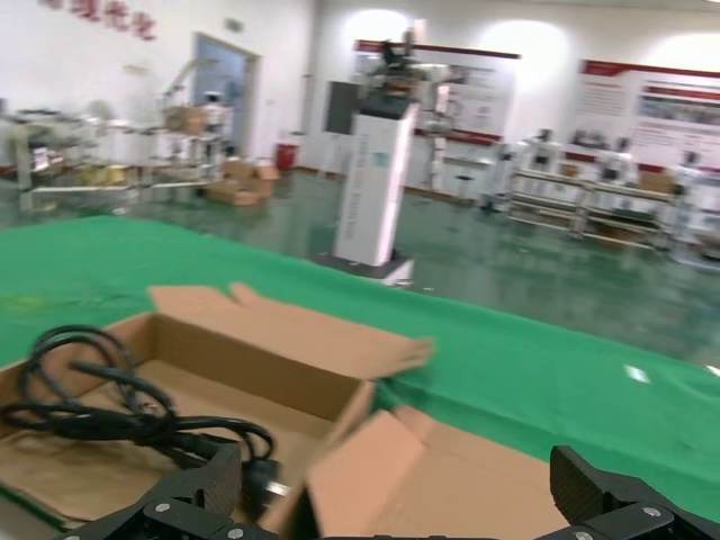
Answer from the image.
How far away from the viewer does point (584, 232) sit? Roughly 19.0 feet.
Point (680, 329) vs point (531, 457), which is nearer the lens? Point (531, 457).
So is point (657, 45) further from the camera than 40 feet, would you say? No.
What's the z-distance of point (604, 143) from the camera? Roughly 19.0 feet.
